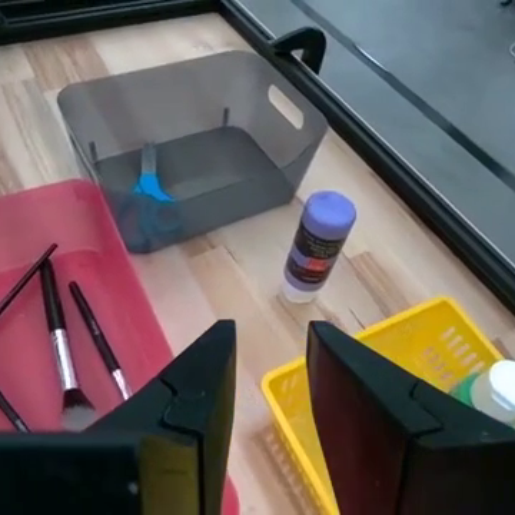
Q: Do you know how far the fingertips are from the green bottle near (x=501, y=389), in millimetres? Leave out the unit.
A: 186
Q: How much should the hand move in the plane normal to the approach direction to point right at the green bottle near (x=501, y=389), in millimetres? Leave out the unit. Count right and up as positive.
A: (128, -89)
